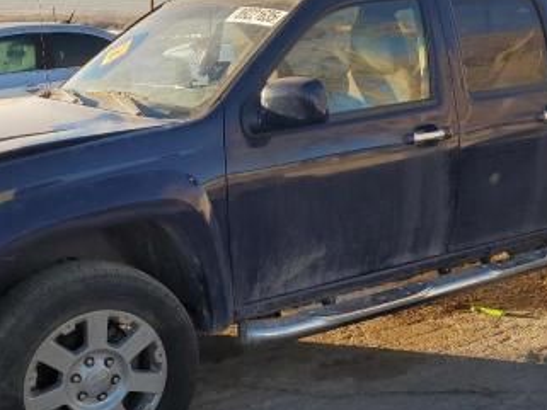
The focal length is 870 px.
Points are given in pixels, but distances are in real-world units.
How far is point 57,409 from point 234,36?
5.85ft

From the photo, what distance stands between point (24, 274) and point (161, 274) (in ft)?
1.84

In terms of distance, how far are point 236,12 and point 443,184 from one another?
1.27m

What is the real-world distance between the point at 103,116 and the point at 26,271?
2.54 ft

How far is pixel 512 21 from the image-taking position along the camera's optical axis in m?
4.52

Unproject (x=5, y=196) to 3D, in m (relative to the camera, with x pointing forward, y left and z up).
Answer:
(2.98, 0.92, 0.03)

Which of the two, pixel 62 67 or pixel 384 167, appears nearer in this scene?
pixel 384 167

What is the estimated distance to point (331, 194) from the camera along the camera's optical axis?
3734 mm

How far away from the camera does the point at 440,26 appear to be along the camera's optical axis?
416 centimetres

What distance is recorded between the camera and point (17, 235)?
2.99 m

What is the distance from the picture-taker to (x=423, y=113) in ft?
13.2

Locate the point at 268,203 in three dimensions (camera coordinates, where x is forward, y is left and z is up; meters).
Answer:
(3.57, 0.02, 0.01)

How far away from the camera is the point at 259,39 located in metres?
3.73

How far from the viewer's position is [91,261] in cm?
330

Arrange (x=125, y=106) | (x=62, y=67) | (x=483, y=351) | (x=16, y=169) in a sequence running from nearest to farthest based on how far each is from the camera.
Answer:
(x=16, y=169) → (x=125, y=106) → (x=483, y=351) → (x=62, y=67)

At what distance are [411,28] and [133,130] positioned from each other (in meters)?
1.51

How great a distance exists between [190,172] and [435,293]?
4.71 ft

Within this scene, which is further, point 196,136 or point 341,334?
point 341,334

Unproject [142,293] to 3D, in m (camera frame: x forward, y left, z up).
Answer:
(3.22, 0.49, -0.33)

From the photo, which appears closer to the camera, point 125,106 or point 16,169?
point 16,169

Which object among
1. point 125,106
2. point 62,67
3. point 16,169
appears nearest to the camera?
point 16,169

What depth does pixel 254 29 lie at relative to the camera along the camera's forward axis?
3.83 metres

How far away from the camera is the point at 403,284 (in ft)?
13.8
